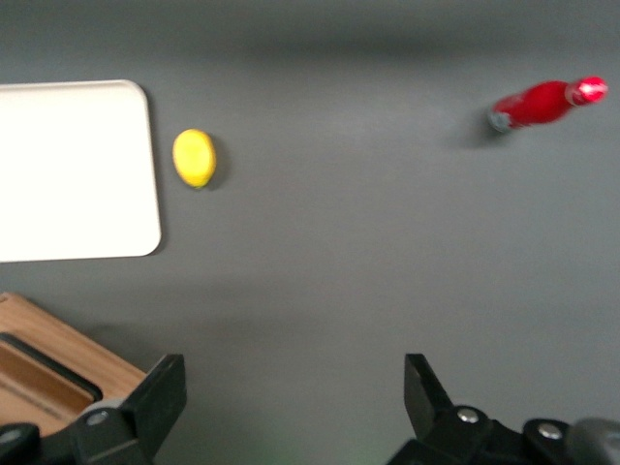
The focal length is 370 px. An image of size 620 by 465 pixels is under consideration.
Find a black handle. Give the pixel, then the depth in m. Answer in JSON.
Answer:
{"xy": [53, 366], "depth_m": 0.507}

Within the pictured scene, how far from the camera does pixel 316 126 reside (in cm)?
57.8

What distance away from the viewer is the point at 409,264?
0.615 metres

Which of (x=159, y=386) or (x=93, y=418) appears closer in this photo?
(x=93, y=418)

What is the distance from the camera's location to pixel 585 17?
0.559 metres

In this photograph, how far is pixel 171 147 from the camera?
0.579 meters

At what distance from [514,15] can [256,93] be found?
1.337ft

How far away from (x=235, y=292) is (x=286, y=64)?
1.207ft

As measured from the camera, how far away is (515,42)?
562 millimetres

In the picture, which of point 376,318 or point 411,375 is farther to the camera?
point 376,318

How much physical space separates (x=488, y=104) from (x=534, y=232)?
22.3cm

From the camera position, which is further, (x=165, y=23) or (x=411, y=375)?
(x=165, y=23)

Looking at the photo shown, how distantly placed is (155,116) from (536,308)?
0.697 m

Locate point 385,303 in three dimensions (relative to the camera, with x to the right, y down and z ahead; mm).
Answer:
(118, 119, 625)

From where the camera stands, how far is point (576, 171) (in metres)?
0.595

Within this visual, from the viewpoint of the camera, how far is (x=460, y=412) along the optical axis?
0.097 metres

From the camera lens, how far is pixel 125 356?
0.635 metres

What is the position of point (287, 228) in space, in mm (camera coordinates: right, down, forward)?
(-44, -8, 602)
